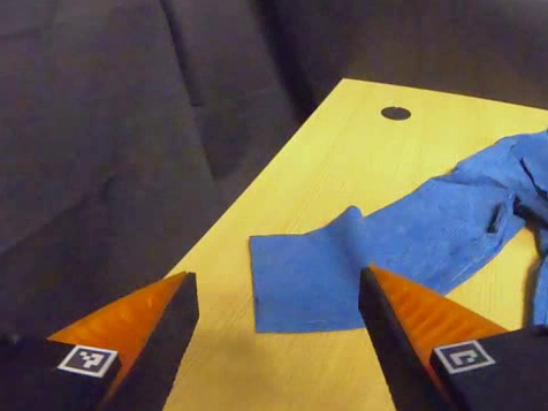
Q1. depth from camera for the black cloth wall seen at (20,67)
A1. The range from the camera to the black cloth wall seen at (20,67) is 0.469 meters.

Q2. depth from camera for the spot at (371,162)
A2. The range from the camera to the spot at (371,162) is 0.507 meters.

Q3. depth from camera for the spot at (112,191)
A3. The range from the camera to the spot at (112,191) is 0.743 meters.

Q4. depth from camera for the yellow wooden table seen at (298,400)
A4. The range from the camera to the yellow wooden table seen at (298,400) is 0.250 meters.

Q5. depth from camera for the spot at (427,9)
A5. The range from the camera to the spot at (427,9) is 0.570 meters.

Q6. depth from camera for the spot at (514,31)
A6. The range from the camera to the spot at (514,31) is 0.523 meters.

